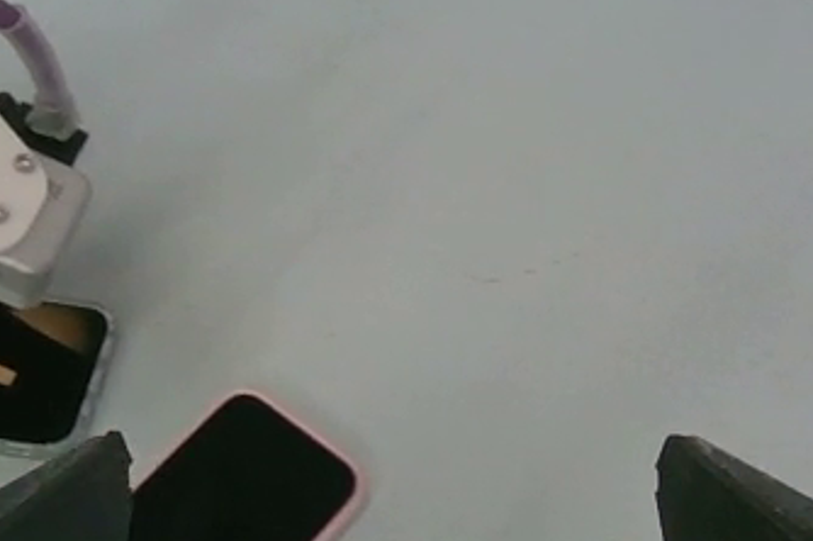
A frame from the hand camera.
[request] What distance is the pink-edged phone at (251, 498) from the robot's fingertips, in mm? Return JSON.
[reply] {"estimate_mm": 245}
